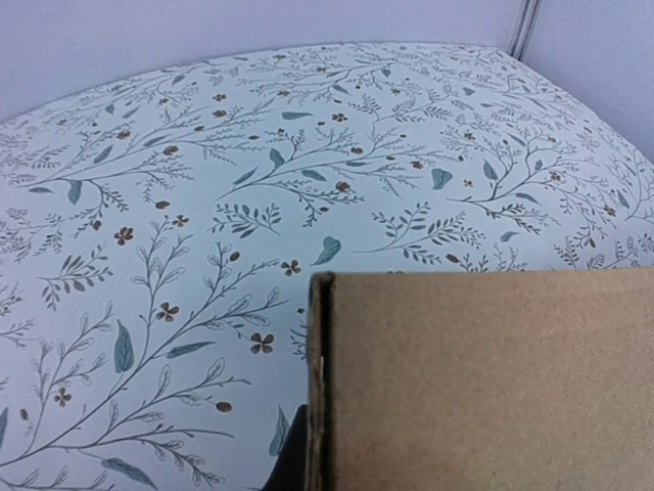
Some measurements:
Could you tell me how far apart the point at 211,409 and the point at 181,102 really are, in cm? 33.5 cm
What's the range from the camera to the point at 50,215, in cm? 23.9 cm
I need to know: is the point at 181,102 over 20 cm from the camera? yes
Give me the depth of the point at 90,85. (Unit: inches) 15.6 in
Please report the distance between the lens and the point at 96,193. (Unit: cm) 25.8 cm
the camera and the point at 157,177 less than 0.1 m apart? no
